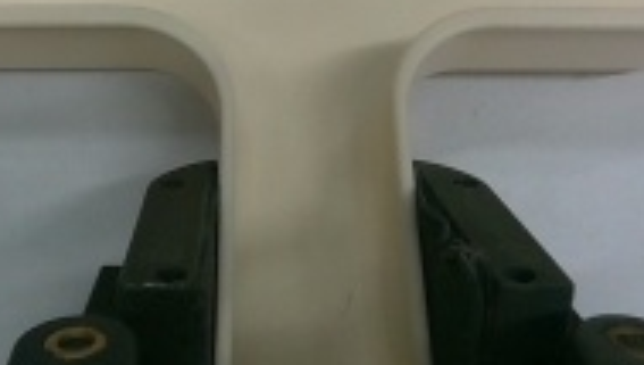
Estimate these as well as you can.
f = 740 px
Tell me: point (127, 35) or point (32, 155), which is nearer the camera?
Point (127, 35) is the nearer one.

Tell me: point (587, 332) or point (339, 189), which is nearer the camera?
Point (587, 332) is the nearer one.

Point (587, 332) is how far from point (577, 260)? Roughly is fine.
Somewhere around 5 cm.

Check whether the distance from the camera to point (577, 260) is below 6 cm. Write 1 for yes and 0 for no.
0

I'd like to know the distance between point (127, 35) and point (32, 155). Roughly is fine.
Straight line: 4 cm.

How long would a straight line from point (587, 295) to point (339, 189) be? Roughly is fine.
4 cm

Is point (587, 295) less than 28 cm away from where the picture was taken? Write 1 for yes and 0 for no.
1

